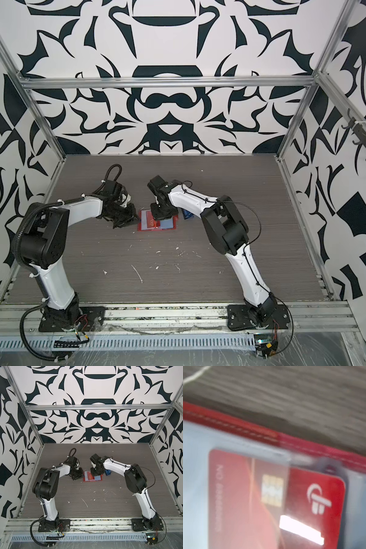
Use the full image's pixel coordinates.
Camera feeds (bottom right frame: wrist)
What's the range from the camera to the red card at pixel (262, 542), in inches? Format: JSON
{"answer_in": 4.0}
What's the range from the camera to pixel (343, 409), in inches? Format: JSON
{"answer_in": 3.2}
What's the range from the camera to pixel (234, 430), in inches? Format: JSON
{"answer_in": 4.0}
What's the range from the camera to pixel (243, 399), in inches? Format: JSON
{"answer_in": 3.9}
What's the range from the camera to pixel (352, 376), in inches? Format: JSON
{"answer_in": 3.0}
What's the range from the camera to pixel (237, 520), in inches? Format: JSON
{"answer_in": 4.2}
